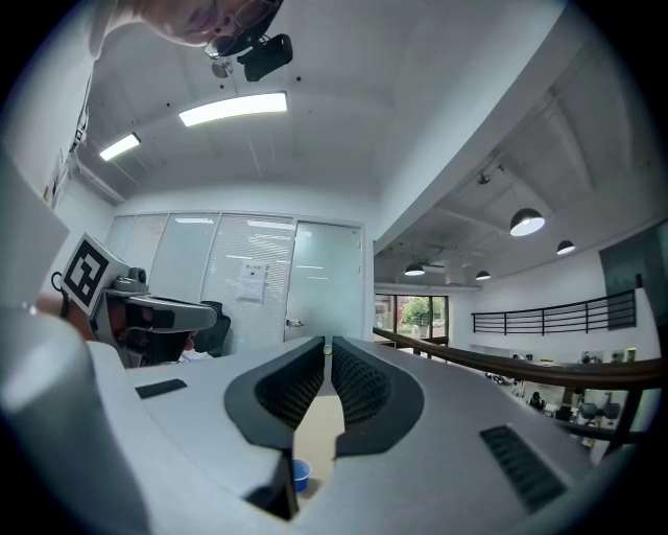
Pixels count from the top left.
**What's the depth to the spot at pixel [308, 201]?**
About 216.0 cm.

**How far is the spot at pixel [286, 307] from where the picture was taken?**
About 180.6 cm.

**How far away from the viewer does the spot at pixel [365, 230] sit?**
About 211.5 cm.

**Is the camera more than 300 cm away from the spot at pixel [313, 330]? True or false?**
False.

